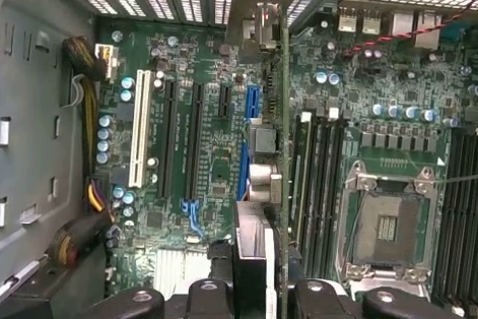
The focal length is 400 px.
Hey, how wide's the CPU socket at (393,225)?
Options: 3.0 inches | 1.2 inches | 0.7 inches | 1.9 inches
3.0 inches
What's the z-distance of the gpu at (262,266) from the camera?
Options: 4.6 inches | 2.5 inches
4.6 inches
